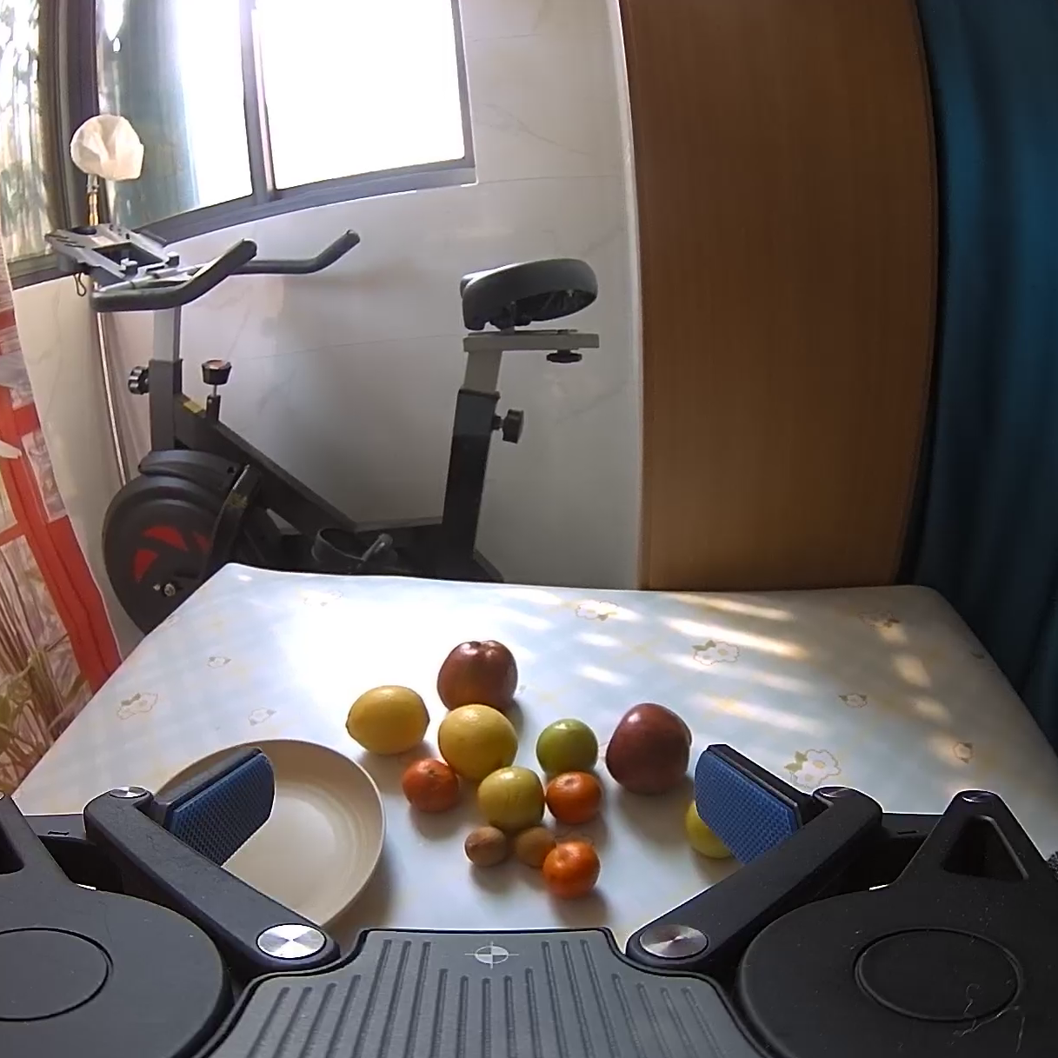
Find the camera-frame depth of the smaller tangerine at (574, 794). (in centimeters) Around 43.0 centimeters.
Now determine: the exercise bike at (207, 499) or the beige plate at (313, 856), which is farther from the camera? That would be the exercise bike.
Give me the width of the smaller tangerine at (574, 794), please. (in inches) It measures about 1.5 inches.
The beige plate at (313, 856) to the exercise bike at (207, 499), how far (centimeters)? The distance is about 89.1 centimeters.
